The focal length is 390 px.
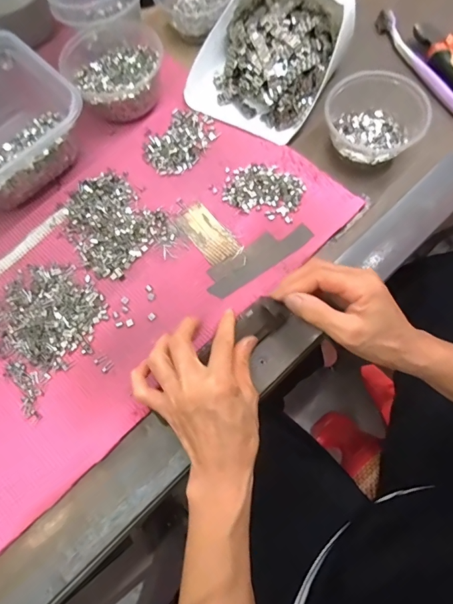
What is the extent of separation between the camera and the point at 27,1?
0.504m

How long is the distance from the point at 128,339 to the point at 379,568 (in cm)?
34.3

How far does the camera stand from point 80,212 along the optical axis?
43.2 centimetres

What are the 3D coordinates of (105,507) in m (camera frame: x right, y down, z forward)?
(-0.108, 0.185, 0.351)

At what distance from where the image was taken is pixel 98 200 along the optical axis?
433mm

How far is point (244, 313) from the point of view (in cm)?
37.0

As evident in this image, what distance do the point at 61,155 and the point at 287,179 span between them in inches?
9.76

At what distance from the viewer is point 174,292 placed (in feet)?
1.313

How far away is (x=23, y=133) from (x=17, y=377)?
291 millimetres

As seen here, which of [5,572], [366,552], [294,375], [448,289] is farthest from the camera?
[294,375]

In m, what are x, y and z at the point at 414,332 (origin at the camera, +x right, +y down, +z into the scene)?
(0.161, 0.026, 0.334)

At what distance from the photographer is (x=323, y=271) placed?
33.3 centimetres

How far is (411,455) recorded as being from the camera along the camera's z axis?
512 mm

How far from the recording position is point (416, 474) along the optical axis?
0.499 meters

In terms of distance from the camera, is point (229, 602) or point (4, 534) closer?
point (229, 602)

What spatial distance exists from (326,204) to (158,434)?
29.5cm

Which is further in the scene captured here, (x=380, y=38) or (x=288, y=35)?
(x=380, y=38)

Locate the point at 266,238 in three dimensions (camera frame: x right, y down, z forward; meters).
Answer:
(0.043, -0.068, 0.416)

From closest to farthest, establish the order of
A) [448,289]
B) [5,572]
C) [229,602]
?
[229,602], [5,572], [448,289]

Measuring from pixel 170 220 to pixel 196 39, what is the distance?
0.893 feet

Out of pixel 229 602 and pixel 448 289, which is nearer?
pixel 229 602

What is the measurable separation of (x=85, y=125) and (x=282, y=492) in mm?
526

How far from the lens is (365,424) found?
3.291 feet
